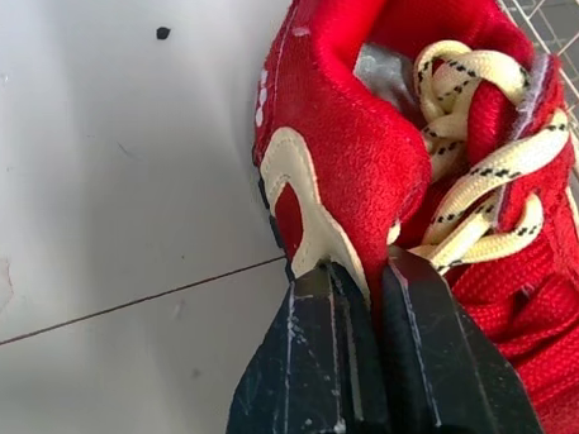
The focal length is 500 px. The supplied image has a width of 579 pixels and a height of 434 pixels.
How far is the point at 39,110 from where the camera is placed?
0.143 metres

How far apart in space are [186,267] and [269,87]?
5.1 cm

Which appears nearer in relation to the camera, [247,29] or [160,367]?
[160,367]

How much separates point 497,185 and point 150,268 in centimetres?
8.7

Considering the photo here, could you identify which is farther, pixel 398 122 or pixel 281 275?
pixel 281 275

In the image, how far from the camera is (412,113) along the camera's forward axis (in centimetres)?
12.5

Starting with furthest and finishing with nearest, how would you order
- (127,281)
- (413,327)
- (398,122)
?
(127,281) > (398,122) > (413,327)

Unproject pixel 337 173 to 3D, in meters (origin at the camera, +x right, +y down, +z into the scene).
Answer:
(0.009, -0.008, 0.091)

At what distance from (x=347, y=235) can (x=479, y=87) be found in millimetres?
45

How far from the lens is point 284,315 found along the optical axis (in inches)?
2.77

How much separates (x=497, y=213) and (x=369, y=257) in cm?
2.7

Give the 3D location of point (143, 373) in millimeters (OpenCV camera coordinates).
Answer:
(-35, 38, 120)

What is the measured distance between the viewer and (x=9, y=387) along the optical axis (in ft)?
0.370

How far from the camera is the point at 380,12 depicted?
12.2 centimetres

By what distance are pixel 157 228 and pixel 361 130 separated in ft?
0.227

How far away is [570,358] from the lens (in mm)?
88

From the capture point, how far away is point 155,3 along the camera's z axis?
16.8cm

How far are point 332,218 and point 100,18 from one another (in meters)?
0.116

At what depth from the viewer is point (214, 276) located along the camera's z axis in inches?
5.28

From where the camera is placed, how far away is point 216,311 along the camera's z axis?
130mm

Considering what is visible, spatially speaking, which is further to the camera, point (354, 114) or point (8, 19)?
point (8, 19)

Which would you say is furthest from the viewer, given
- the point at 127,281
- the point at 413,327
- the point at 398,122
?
the point at 127,281

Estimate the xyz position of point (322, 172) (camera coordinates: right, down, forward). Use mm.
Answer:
(6, -8, 93)
